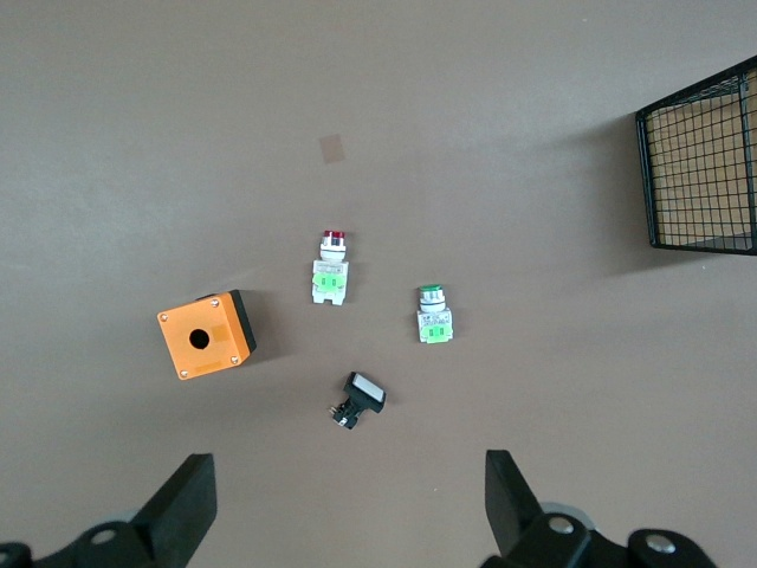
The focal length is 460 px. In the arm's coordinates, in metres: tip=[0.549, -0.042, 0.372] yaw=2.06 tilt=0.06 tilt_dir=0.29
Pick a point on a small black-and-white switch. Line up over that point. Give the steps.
Small black-and-white switch: pixel (358, 399)
Going straight down, the gripper lands at: (377, 294)
Offset right in the picture: about -0.023 m
Offset up in the picture: about -0.118 m
Picture right, in the arm's axes = (cos(yaw), sin(yaw)) = (cos(2.06), sin(2.06)) = (-0.470, 0.883)
Picture up, in the arm's axes = (-sin(yaw), cos(yaw)) = (-0.883, -0.470)
Move = offset right * picture right + offset up * picture up = -0.023 * (-0.470, 0.883) + (-0.118) * (-0.883, -0.470) = (0.115, 0.035) m
Goal = tip + move = (0.549, -0.042) + (0.115, 0.035) = (0.664, -0.007) m
Length of the move = sqrt(0.115^2 + 0.035^2) = 0.120 m
Lined up before the move (within 0.02 m)? 0.120 >= 0.02, so no
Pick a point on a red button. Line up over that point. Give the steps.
Red button: pixel (331, 268)
Going straight down, the gripper lands at: (377, 294)
Offset right in the picture: about -0.050 m
Offset up in the picture: about 0.034 m
Picture right, in the arm's axes = (cos(yaw), sin(yaw)) = (cos(2.06), sin(2.06)) = (-0.470, 0.883)
Picture up, in the arm's axes = (-sin(yaw), cos(yaw)) = (-0.883, -0.470)
Move = offset right * picture right + offset up * picture up = -0.050 * (-0.470, 0.883) + 0.034 * (-0.883, -0.470) = (-0.007, -0.060) m
Goal = tip + move = (0.549, -0.042) + (-0.007, -0.060) = (0.542, -0.102) m
Length of the move = sqrt((-0.007)^2 + (-0.060)^2) = 0.060 m
Lined up before the move (within 0.02 m)? 0.060 >= 0.02, so no
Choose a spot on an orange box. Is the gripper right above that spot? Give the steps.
Orange box: pixel (207, 335)
Going straight down, the gripper lands at: (377, 294)
Offset right in the picture: about -0.183 m
Offset up in the picture: about -0.034 m
Picture right, in the arm's axes = (cos(yaw), sin(yaw)) = (cos(2.06), sin(2.06)) = (-0.470, 0.883)
Picture up, in the arm's axes = (-sin(yaw), cos(yaw)) = (-0.883, -0.470)
Move = offset right * picture right + offset up * picture up = -0.183 * (-0.470, 0.883) + (-0.034) * (-0.883, -0.470) = (0.116, -0.146) m
Goal = tip + move = (0.549, -0.042) + (0.116, -0.146) = (0.665, -0.188) m
Length of the move = sqrt(0.116^2 + (-0.146)^2) = 0.186 m
Lined up (within 0.02 m)? 0.186 >= 0.02, so no
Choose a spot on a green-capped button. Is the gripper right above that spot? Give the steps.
Green-capped button: pixel (433, 315)
Going straight down, the gripper lands at: (377, 294)
Offset right in the picture: about 0.063 m
Offset up in the picture: about -0.021 m
Picture right, in the arm's axes = (cos(yaw), sin(yaw)) = (cos(2.06), sin(2.06)) = (-0.470, 0.883)
Picture up, in the arm's axes = (-sin(yaw), cos(yaw)) = (-0.883, -0.470)
Move = offset right * picture right + offset up * picture up = 0.063 * (-0.470, 0.883) + (-0.021) * (-0.883, -0.470) = (-0.011, 0.065) m
Goal = tip + move = (0.549, -0.042) + (-0.011, 0.065) = (0.538, 0.023) m
Length of the move = sqrt((-0.011)^2 + 0.065^2) = 0.066 m
Lined up (within 0.02 m)? 0.066 >= 0.02, so no
